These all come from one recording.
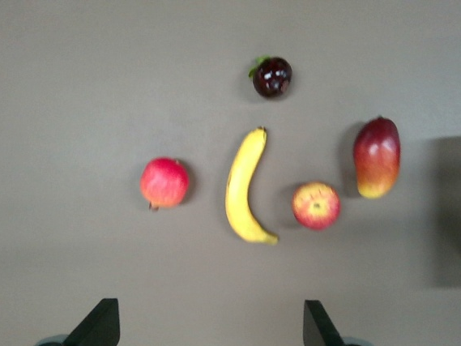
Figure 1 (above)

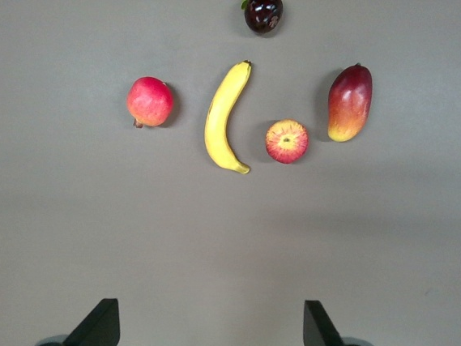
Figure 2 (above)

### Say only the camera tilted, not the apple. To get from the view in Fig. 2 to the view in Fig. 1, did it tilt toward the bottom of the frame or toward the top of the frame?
Toward the top of the frame

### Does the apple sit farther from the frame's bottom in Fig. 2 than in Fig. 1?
Yes

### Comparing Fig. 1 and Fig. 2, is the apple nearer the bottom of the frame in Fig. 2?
No

